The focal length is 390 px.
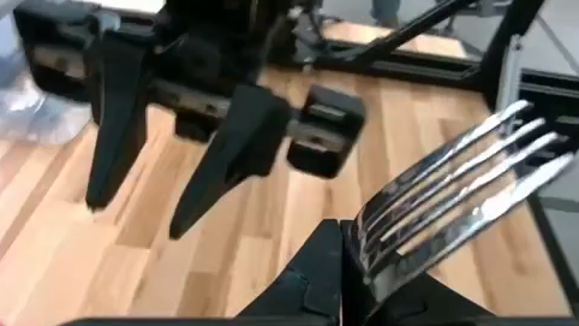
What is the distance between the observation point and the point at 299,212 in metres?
0.455

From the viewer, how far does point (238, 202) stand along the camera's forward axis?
457mm

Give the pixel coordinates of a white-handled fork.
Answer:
(461,185)

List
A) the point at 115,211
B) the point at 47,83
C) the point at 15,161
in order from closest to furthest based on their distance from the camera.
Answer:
the point at 47,83
the point at 115,211
the point at 15,161

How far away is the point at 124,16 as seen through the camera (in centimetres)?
68.9

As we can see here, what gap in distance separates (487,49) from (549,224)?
30.3cm

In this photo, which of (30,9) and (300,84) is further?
(300,84)

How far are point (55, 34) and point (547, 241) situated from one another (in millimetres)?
524

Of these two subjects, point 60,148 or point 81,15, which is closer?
point 81,15

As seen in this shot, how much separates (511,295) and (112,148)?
1.365ft

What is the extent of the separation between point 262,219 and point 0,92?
1.042 feet

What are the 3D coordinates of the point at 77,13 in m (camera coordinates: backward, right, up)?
(-0.201, -0.107, 0.075)

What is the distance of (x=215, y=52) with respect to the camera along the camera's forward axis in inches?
8.13

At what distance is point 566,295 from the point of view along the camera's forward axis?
15.94 inches

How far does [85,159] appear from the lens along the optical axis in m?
0.482

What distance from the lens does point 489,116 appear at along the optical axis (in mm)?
621

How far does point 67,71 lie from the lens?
0.218 meters

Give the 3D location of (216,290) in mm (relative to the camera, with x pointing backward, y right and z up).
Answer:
(-381, -71, -125)
